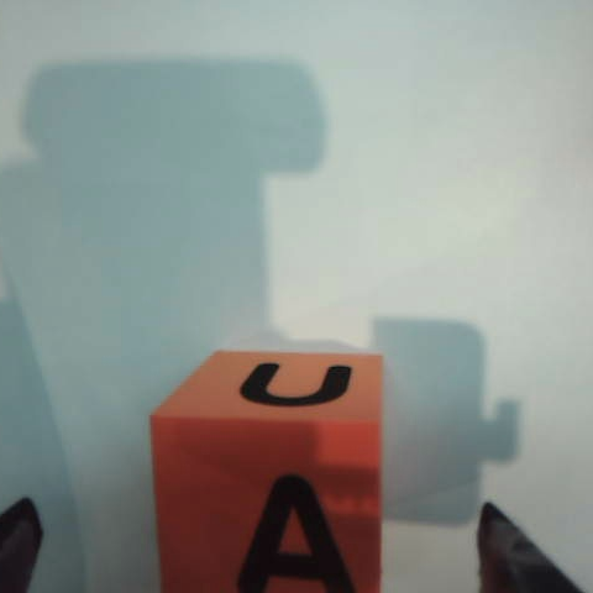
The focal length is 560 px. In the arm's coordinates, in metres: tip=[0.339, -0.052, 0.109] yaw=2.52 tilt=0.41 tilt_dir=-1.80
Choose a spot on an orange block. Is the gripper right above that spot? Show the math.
Orange block: at (268, 475)
Going straight down, the gripper lands at: (288, 456)
Offset right in the picture ~ -0.004 m
Offset up in the picture ~ -0.005 m
Picture right, in the arm's axes = (cos(yaw), sin(yaw)) = (cos(2.52), sin(2.52)) = (-0.813, 0.582)
Picture up, in the arm's axes = (-sin(yaw), cos(yaw)) = (-0.582, -0.813)
Move = offset right * picture right + offset up * picture up = -0.004 * (-0.813, 0.582) + (-0.005) * (-0.582, -0.813) = (0.006, 0.002) m
Goal = tip + move = (0.339, -0.052) + (0.006, 0.002) = (0.345, -0.050) m
Distance to move = sqrt(0.006**2 + 0.002**2) = 0.006 m
Lined up (within 0.02 m)? 0.006 < 0.02, so yes
